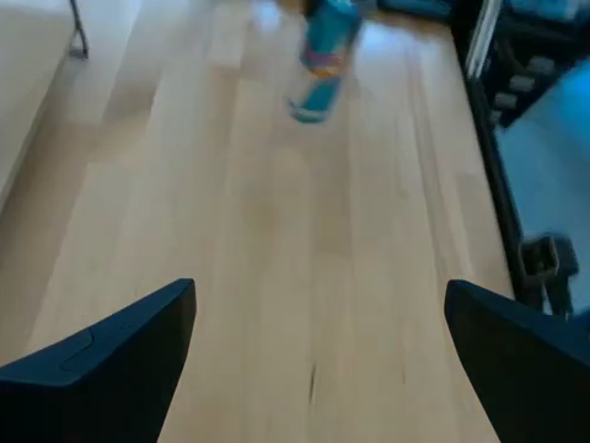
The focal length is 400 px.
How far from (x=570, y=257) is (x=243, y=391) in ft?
1.149

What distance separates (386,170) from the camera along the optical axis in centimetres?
48.4

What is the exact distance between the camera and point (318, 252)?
1.348 feet

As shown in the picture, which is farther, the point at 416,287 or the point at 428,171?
the point at 428,171

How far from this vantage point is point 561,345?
6.9cm

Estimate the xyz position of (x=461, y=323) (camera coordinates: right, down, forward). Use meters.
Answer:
(0.041, 0.025, 0.100)

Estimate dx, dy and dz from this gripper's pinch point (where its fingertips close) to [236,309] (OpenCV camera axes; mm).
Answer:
(-61, 61, 255)

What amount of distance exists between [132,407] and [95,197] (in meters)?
0.359

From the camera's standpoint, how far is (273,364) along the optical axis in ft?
1.148

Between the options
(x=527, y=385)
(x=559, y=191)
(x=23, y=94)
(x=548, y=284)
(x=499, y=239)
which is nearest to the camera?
(x=527, y=385)

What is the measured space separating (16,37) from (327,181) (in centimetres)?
35.8

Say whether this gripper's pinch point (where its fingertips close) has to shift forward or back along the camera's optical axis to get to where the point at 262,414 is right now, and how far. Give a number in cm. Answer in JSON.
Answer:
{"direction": "forward", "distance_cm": 22.0}

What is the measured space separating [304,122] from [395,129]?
0.134 metres

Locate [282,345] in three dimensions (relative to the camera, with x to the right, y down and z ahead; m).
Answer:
(-0.012, 0.112, 0.359)

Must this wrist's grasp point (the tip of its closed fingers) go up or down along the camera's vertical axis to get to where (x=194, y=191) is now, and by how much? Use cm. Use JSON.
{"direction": "up", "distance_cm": 5.1}

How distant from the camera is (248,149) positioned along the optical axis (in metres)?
0.452

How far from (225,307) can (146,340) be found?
29.5 centimetres

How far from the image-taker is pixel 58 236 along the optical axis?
0.357 m

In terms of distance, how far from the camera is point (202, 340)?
34.5cm

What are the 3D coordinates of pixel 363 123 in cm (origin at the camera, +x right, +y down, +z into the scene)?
(8.7, -12.5, 51.2)

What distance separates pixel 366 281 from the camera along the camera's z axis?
0.408 meters

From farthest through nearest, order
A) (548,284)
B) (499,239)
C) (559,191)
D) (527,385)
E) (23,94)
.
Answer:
(559,191) → (499,239) → (548,284) → (23,94) → (527,385)

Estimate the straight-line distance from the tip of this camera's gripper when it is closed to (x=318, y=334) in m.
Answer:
0.276

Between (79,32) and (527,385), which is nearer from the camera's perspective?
(527,385)

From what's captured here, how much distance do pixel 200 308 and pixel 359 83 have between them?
14.56 inches

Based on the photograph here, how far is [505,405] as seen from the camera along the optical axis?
83mm

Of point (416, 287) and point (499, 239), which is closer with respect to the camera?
point (416, 287)
